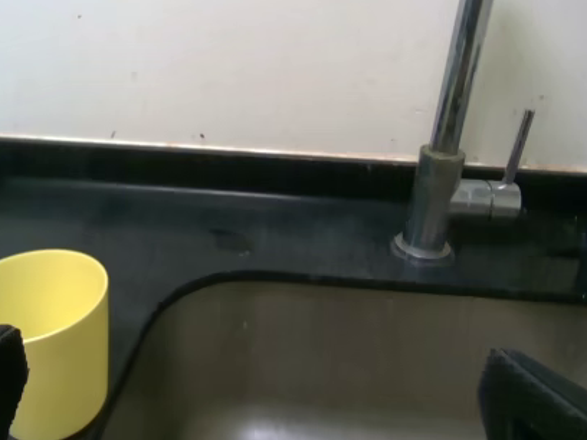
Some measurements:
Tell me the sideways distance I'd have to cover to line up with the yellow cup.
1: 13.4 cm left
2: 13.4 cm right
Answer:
1
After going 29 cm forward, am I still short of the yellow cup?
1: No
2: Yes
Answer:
1
